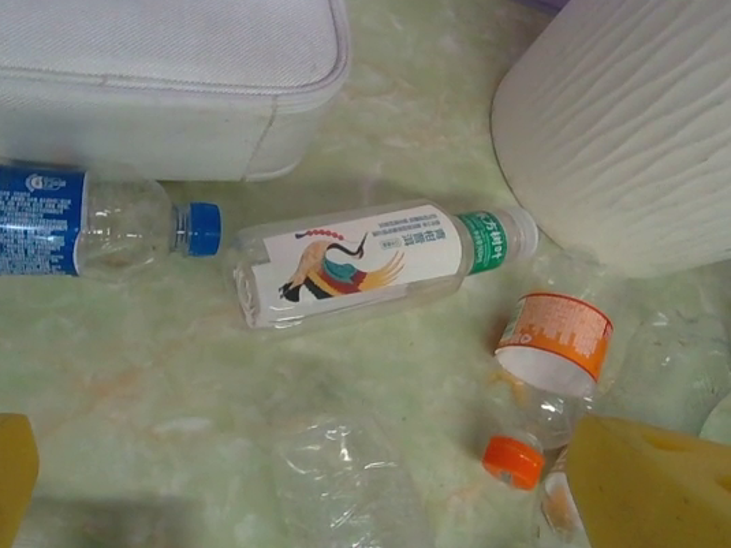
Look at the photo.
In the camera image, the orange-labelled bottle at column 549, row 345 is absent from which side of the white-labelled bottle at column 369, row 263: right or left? Left
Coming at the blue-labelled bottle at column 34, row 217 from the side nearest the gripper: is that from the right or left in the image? Right
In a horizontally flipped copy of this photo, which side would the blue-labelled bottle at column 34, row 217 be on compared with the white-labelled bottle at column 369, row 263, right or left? Right
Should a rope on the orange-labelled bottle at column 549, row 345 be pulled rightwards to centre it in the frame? No
